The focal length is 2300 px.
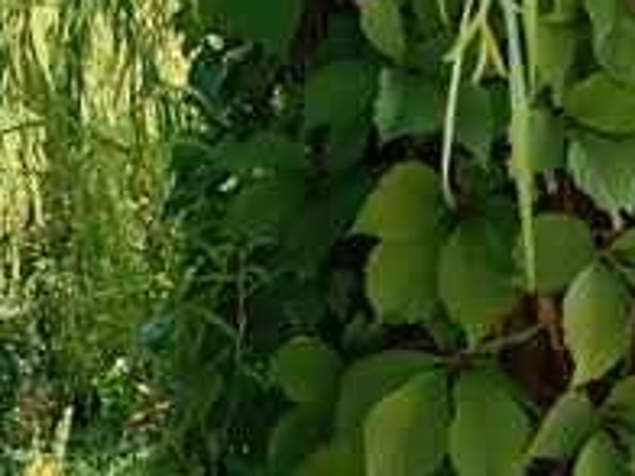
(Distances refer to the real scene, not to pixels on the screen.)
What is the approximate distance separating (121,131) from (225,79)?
66 centimetres

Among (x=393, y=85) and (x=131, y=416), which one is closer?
(x=393, y=85)

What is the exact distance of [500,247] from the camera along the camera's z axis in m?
1.75

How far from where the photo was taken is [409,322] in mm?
1771

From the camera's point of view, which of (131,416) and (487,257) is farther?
(131,416)

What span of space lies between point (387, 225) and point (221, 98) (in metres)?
0.30

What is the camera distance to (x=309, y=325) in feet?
6.27

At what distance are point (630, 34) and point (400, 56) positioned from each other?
179mm

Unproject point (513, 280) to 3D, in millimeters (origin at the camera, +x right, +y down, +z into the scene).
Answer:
(148, 32, 1726)

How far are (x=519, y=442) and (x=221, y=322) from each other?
293 millimetres

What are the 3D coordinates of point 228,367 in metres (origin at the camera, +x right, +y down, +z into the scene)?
(-0.07, 0.11, 1.96)

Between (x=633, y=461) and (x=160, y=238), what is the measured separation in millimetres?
659

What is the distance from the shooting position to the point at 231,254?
1937 mm

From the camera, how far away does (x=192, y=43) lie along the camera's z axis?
2.06 m

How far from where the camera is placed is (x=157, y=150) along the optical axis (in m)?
2.35

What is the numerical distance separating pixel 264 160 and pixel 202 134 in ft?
0.72

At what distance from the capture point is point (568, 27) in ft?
5.77

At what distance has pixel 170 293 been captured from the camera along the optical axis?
83.4 inches

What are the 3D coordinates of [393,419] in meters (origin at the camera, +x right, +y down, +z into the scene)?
(0.06, 0.14, 1.73)

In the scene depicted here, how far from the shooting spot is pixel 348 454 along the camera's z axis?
1778 mm
